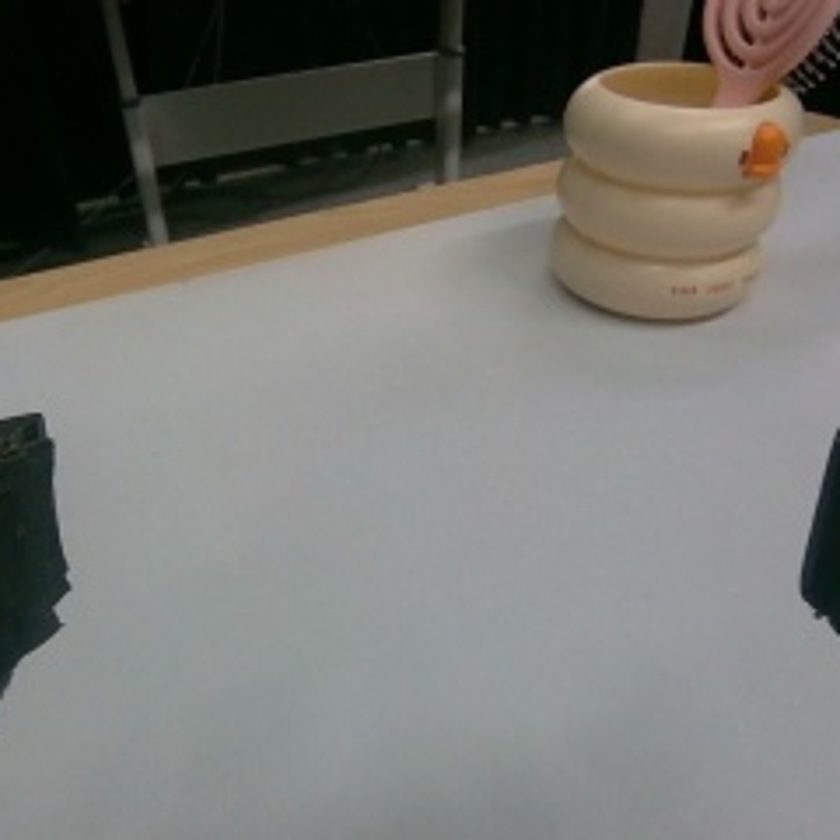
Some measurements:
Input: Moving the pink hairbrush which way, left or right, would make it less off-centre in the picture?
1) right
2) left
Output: 2
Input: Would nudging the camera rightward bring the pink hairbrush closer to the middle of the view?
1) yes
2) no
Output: 1
